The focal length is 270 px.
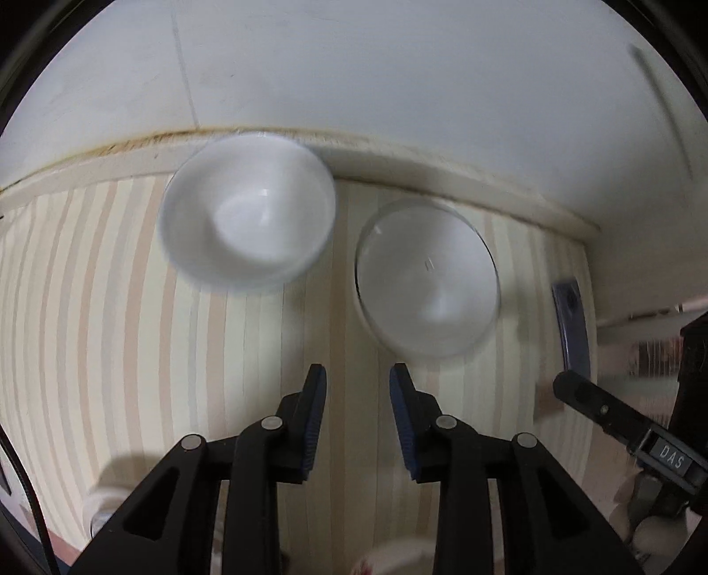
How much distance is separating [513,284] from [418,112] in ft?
0.690

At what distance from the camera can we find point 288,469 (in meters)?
0.065

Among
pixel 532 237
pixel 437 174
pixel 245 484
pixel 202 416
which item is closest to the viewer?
pixel 245 484

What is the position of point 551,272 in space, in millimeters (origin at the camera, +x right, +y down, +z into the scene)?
(267, -38, 299)

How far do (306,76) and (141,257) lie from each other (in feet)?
0.662

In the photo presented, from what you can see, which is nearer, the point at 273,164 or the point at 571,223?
the point at 273,164

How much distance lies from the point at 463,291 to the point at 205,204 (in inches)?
9.51

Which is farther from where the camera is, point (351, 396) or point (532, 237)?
point (532, 237)

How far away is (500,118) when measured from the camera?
0.582 feet

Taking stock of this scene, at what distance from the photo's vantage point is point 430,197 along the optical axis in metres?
0.264

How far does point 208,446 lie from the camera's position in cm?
6.8

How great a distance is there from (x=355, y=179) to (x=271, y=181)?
8.7cm

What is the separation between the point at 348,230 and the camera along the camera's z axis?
0.234m

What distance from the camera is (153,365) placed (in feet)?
0.566

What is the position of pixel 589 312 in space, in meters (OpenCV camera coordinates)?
(0.371, 0.019, 0.312)

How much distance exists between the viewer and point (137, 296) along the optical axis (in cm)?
17.7

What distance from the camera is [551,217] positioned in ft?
1.001

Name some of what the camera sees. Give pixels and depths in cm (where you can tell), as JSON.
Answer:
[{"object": "plain white bowl", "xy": [427, 276], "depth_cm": 24.1}, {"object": "white wall", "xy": [354, 66]}]
